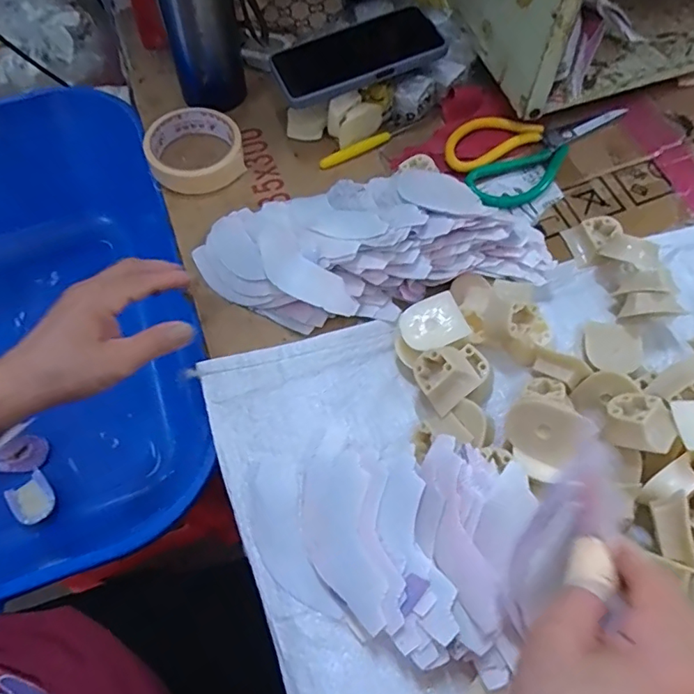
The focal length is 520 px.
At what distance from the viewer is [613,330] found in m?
0.421

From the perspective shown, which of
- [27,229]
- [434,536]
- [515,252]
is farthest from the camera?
[27,229]

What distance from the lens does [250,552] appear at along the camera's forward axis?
1.210 ft

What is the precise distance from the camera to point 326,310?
42.6 cm

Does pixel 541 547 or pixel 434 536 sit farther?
pixel 434 536

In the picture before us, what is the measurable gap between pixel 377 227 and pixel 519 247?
0.377 feet

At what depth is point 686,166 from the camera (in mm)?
506

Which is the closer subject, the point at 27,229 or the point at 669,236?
the point at 669,236

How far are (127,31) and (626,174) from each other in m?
0.571

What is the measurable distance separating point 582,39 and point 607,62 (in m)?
0.046

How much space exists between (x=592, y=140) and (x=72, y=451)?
26.49 inches

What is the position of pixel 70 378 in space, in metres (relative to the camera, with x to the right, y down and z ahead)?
(-0.182, 0.021, 0.340)

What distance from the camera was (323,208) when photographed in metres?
0.457

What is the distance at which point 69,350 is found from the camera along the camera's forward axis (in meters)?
0.342

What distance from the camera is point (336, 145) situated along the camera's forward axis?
0.532 meters

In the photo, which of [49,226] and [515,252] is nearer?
[515,252]

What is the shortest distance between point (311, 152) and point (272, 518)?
36.4cm

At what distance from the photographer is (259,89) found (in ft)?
1.871

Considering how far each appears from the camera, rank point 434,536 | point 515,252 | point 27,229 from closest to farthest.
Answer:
point 434,536 < point 515,252 < point 27,229

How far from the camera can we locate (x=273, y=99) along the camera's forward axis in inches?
21.89

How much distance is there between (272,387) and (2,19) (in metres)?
1.032

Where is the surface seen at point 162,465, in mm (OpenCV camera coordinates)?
(-220, 141, 616)

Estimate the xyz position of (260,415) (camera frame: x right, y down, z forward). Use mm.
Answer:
(-69, 55, 411)
